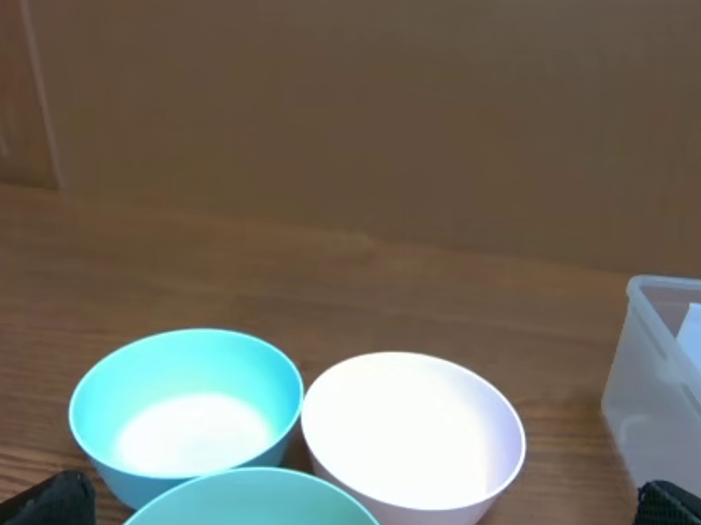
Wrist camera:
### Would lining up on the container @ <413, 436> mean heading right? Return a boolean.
True

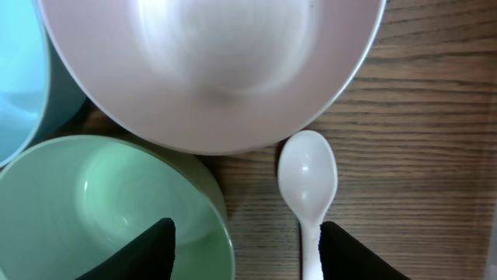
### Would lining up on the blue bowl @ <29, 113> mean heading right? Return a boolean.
False

